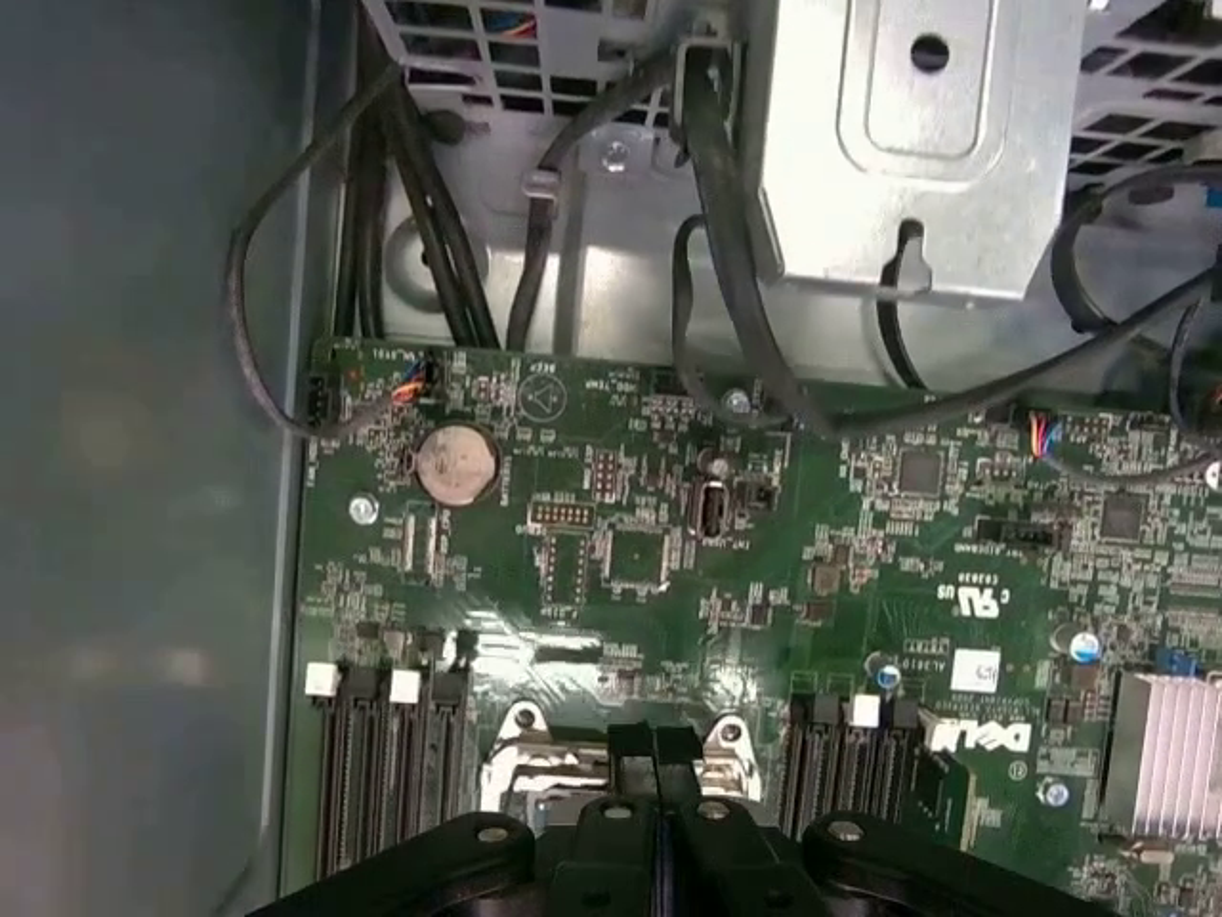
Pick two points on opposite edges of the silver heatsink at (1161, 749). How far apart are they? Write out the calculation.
Actual span ≈ 4.5 cm
Endpoints: (1161, 677), (1161, 835)
Span in the image = 835 - 677 = 158 px
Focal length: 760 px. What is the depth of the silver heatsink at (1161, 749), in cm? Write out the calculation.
Distance from the camera = focal length · actual span / span in the image = 760 · 4.5 / 158 = 21.6 cm
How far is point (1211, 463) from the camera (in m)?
0.205
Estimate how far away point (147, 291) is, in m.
0.122
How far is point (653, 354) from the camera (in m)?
0.214
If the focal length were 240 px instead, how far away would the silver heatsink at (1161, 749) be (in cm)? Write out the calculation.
Distance from the camera = focal length · actual span / span in the image = 240 · 4.5 / 158 = 6.8 cm
